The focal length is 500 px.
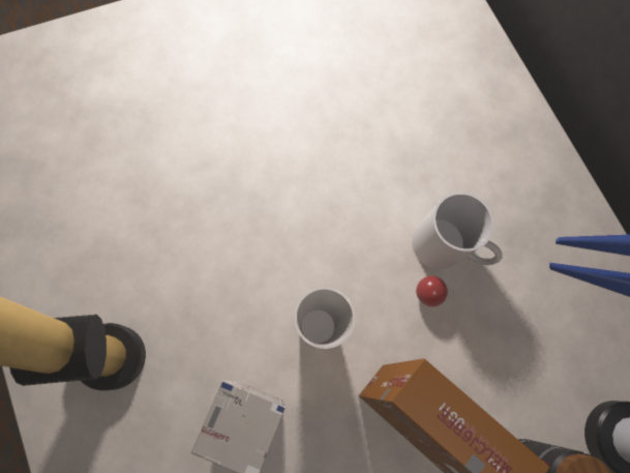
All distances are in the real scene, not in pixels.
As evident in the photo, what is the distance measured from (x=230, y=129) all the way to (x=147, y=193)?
163 mm

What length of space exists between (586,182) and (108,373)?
0.772 meters

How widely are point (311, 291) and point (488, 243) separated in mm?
250

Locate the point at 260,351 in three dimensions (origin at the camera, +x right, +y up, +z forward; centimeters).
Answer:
(-7.7, -16.2, 71.1)

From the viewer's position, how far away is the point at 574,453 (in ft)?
1.879

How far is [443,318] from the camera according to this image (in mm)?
743

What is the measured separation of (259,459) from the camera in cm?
48.2

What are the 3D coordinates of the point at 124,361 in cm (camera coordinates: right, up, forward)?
(-25.0, -16.4, 66.1)

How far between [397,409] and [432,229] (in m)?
0.256

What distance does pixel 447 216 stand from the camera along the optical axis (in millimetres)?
766

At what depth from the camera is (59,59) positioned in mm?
815

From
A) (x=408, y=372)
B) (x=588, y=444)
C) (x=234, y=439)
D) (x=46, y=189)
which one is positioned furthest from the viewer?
(x=46, y=189)

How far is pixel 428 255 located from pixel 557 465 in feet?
0.985

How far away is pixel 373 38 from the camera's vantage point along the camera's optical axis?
2.854 ft

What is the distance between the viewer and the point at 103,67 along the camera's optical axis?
817 millimetres

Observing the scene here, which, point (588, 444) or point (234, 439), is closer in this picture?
point (234, 439)

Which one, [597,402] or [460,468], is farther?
[597,402]

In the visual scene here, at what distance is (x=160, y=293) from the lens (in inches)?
28.48

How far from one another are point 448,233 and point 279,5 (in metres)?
0.487

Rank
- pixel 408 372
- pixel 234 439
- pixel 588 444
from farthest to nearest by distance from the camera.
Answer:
pixel 588 444 → pixel 408 372 → pixel 234 439

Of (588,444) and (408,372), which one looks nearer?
(408,372)

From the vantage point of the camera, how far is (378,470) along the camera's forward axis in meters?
0.679

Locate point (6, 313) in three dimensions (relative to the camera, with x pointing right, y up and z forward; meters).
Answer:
(-0.229, -0.057, 0.375)
